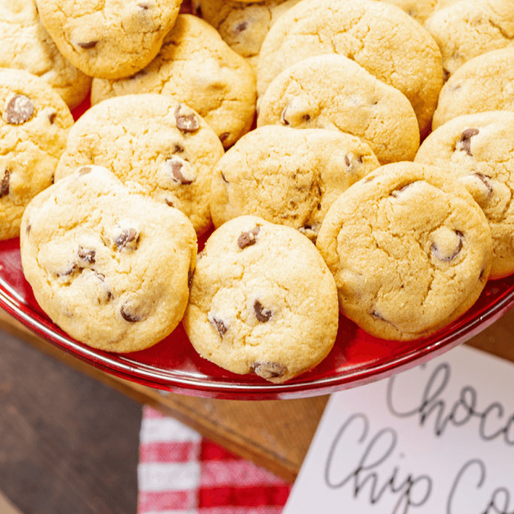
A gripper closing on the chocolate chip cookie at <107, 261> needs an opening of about 66mm.
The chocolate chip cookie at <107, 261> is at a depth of 318mm.
